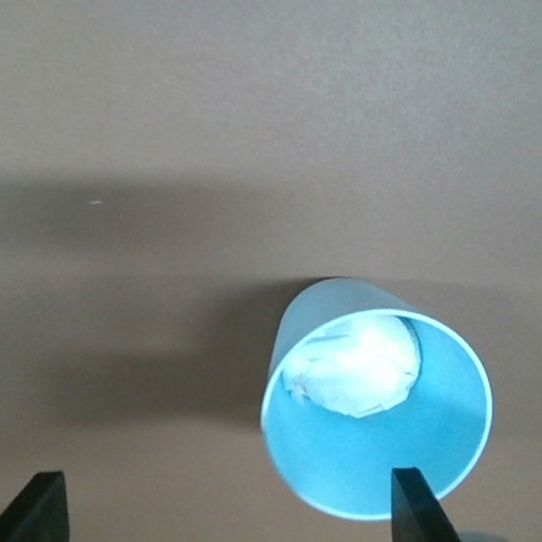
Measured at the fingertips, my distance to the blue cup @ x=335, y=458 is 6.0cm.
